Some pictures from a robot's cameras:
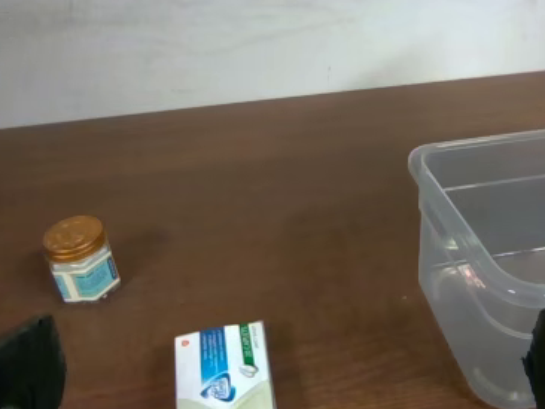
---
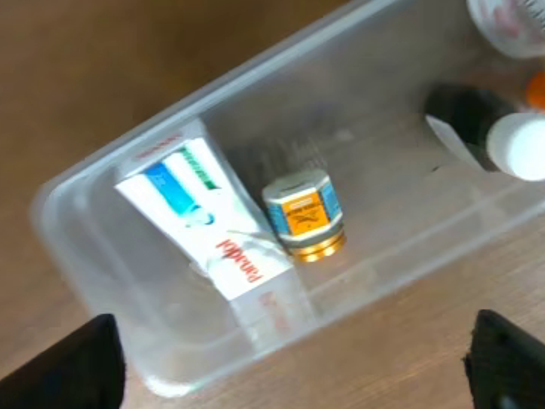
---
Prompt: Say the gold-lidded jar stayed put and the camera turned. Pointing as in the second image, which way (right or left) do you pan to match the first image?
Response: Right

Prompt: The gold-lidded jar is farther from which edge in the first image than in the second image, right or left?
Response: Right

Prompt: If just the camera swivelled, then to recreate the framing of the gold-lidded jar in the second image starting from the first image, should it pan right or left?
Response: Left

